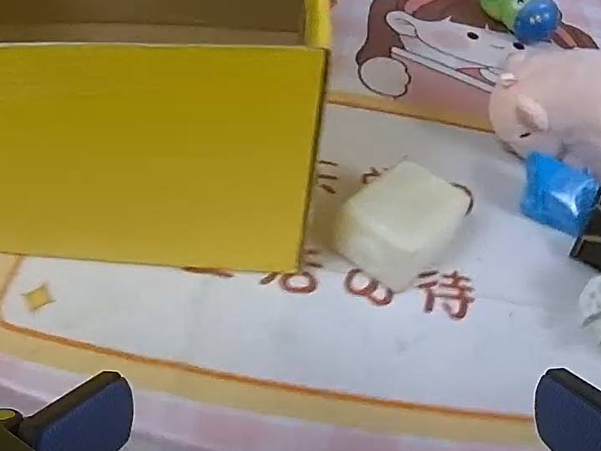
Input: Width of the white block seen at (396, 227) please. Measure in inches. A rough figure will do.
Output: ~2 in
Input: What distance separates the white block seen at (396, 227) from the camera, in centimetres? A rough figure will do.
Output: ~28 cm
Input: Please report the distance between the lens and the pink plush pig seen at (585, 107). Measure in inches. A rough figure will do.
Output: ~12 in
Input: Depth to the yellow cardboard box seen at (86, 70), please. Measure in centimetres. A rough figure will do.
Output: ~20 cm
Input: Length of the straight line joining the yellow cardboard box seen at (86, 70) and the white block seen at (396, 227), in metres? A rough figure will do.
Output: ~0.15 m
